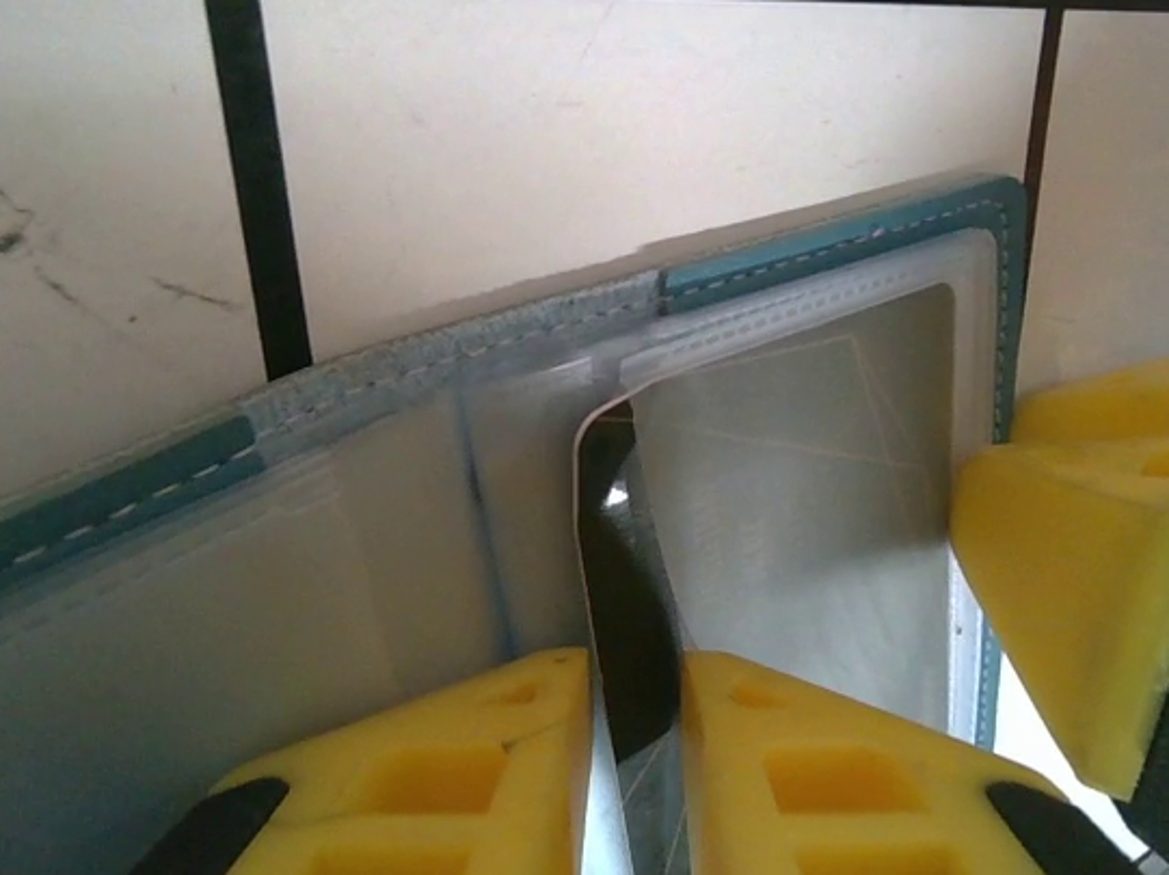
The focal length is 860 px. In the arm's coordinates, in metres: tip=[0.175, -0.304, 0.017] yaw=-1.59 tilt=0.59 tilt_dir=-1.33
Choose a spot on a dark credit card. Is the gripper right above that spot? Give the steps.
Dark credit card: pixel (625, 569)
Going straight down, the gripper lands at: (619, 672)
Error right in the picture: about 0.001 m
Error up in the picture: about 0.012 m
Picture right, in the arm's axes = (cos(yaw), sin(yaw)) = (cos(-1.59), sin(-1.59)) = (-0.019, -1.000)
Picture up, in the arm's axes = (-sin(yaw), cos(yaw)) = (1.000, -0.019)
Move = error right * picture right + error up * picture up = 0.001 * (-0.019, -1.000) + 0.012 * (1.000, -0.019) = (0.012, -0.001) m
New position = tip + move = (0.175, -0.304) + (0.012, -0.001) = (0.187, -0.305) m
Distance to move = sqrt(0.012^2 + (-0.001)^2) = 0.012 m
Lined up (within 0.02 m)? 0.012 < 0.02, so yes
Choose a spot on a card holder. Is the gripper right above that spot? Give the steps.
Card holder: pixel (845, 249)
Going straight down, the gripper lands at: (619, 672)
Error right in the picture: about 0.033 m
Error up in the picture: about 0.044 m
Picture right, in the arm's axes = (cos(yaw), sin(yaw)) = (cos(-1.59), sin(-1.59)) = (-0.019, -1.000)
Picture up, in the arm's axes = (-sin(yaw), cos(yaw)) = (1.000, -0.019)
Move = error right * picture right + error up * picture up = 0.033 * (-0.019, -1.000) + 0.044 * (1.000, -0.019) = (0.043, -0.034) m
New position = tip + move = (0.175, -0.304) + (0.043, -0.034) = (0.218, -0.338) m
Distance to move = sqrt(0.043^2 + (-0.034)^2) = 0.055 m
Lined up (within 0.02 m)? 0.055 >= 0.02, so no
